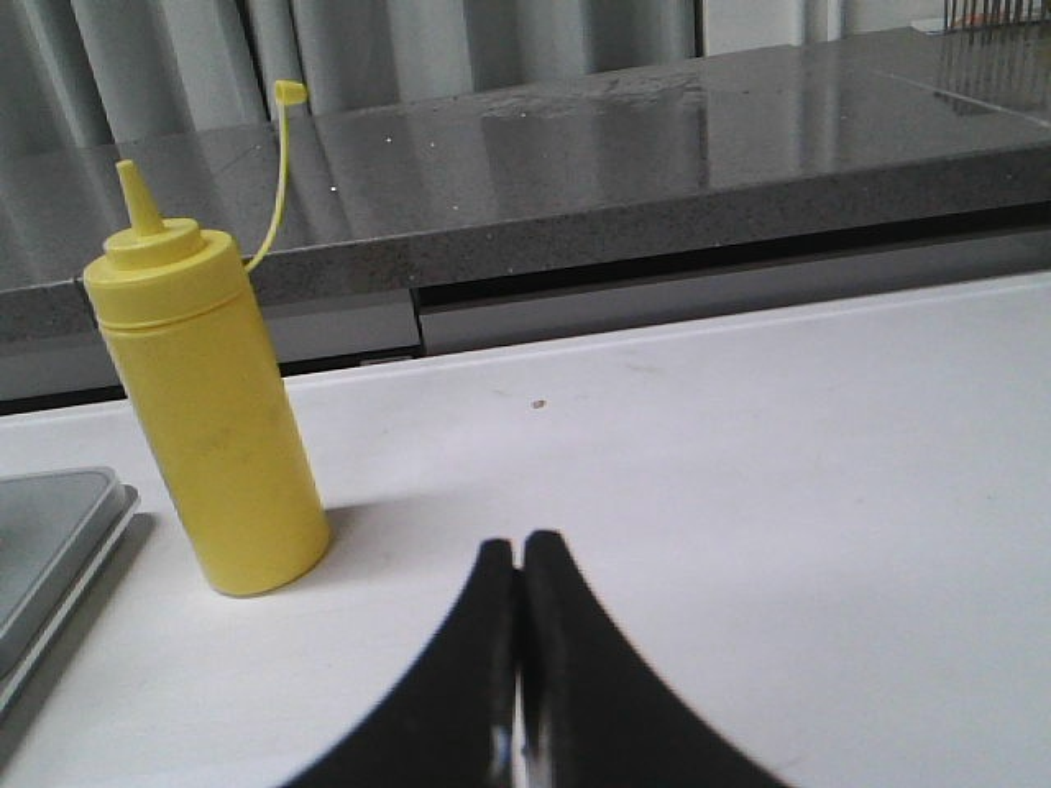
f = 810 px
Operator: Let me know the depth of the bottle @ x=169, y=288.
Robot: ~31.2 cm
